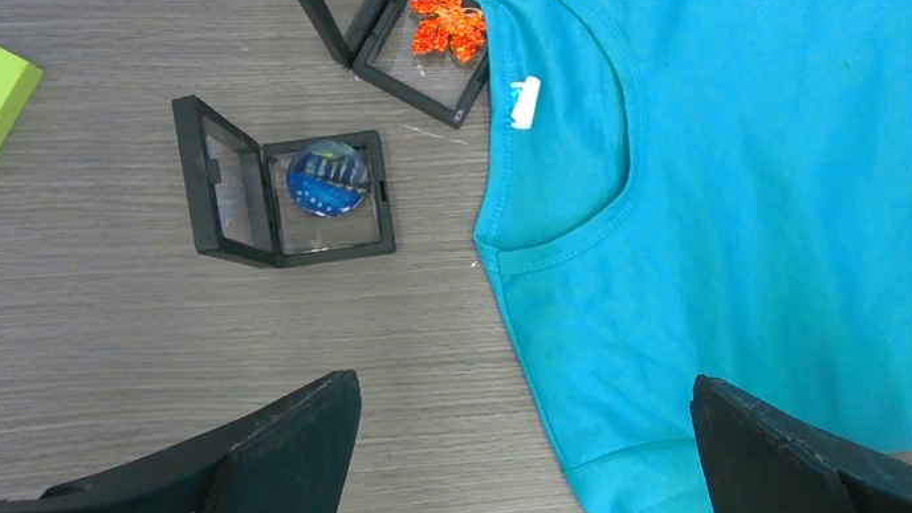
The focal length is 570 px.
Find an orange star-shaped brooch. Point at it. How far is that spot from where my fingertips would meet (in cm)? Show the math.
Where the fingertips would meet: at (521, 386), depth ≈ 14.9 cm
Orange star-shaped brooch: at (454, 25), depth ≈ 31.7 cm
Forward = object depth − fingertip depth = 31.7 − 14.9 = 16.8 cm
Right of the fingertips ≈ -4.2 cm
Down from the fingertips ≈ -18.0 cm
Distance = √(forward² + right² + down²) = √(16.8² + (-4.2)² + (-18.0)²) = 25.0 cm
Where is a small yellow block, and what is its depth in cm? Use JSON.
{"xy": [5, 76], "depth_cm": 30.3}
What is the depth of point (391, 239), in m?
0.322
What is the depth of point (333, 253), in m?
0.320
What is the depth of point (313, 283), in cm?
32.5
